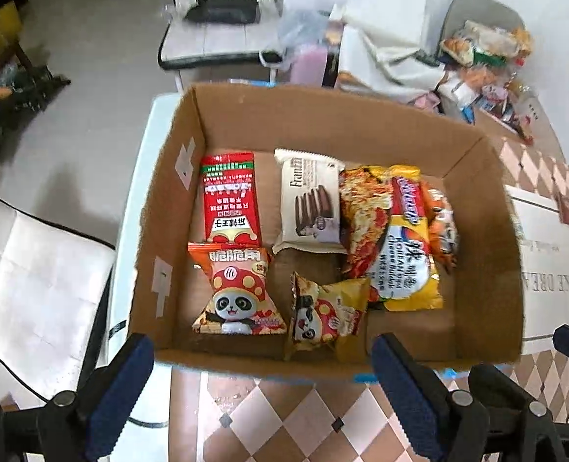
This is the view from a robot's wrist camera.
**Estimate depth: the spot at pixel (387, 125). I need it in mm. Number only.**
291

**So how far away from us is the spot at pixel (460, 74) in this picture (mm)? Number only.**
797

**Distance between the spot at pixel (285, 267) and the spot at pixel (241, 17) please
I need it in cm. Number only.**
95.1

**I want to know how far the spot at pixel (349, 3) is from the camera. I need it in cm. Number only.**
75.4

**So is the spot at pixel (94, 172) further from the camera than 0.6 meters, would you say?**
Yes.

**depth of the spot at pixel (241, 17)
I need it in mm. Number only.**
840

